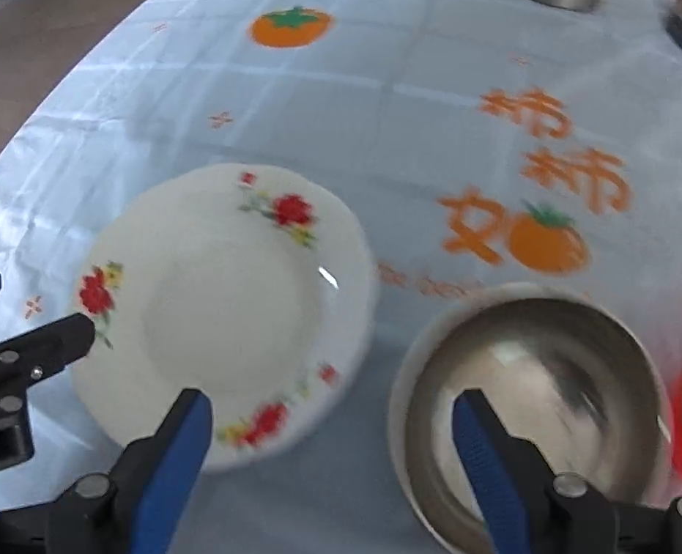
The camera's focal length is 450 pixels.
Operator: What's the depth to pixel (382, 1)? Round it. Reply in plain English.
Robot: Pixel (382, 1) appears at a camera distance of 0.44 m.
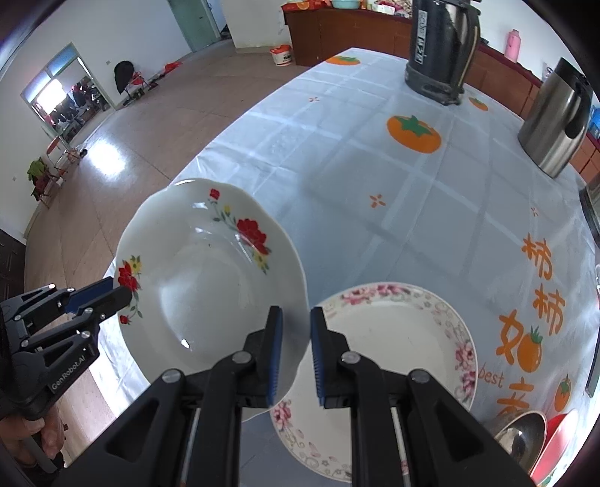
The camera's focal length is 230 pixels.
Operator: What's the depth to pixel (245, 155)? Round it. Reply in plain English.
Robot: Pixel (245, 155) appears at a camera distance of 0.31 m.
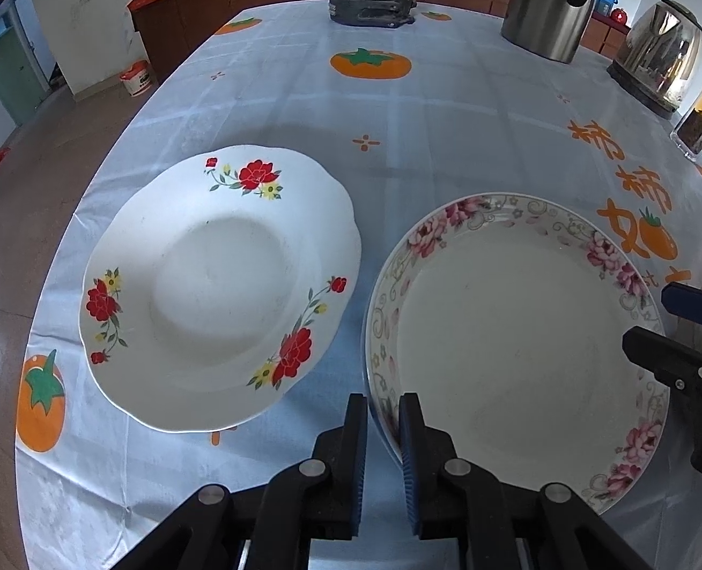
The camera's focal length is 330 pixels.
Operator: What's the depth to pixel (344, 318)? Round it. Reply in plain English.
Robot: Pixel (344, 318) appears at a camera distance of 0.18 m.
